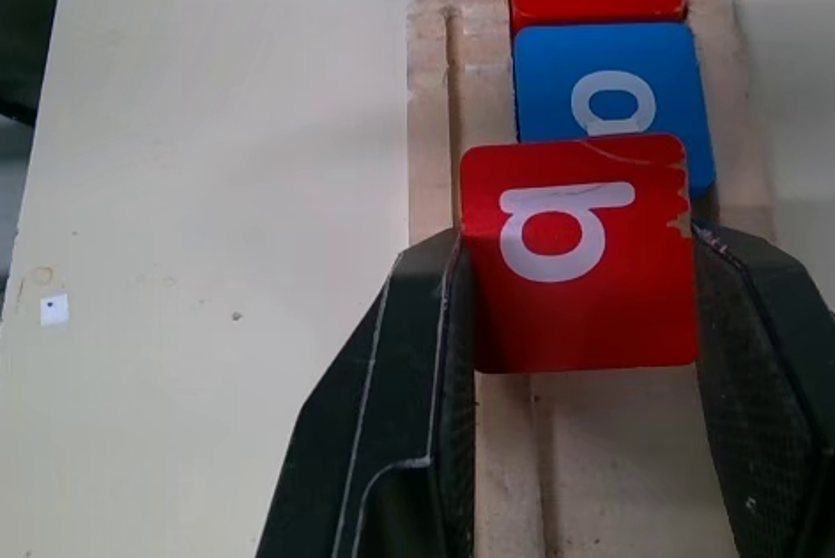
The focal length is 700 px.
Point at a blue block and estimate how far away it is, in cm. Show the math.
Position in the image: (602, 78)
Edge pixels: (519, 114), (705, 107)
Span in the image = sqrt((705 - 519)^2 + (114 - 107)^2) = 186 px
True span: about 3.2 cm
Depth = focal length * true span / span in the image = 700 * 3.2 / 186 = 12.0 cm
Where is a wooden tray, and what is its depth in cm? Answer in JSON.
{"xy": [602, 527], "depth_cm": 10.6}
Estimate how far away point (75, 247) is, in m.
0.13
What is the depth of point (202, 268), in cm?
12.9
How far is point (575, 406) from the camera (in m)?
0.11
